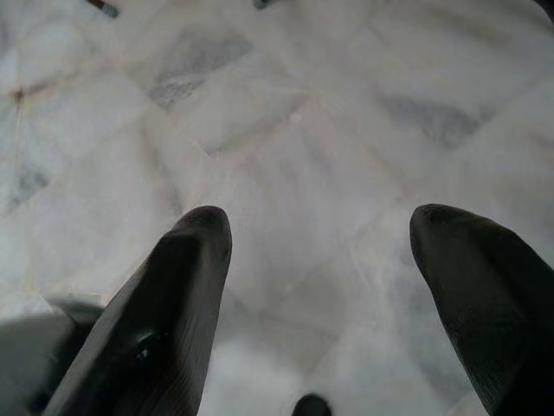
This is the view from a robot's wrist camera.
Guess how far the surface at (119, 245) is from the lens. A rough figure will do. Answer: I'd say 746 mm.
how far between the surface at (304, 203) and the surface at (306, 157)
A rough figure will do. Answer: They're about 97 mm apart.
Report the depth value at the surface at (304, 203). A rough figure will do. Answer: About 687 mm.
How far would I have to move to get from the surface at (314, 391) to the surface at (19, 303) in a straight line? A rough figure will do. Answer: About 648 mm.
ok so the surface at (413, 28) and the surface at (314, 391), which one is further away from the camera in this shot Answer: The surface at (413, 28) is more distant.
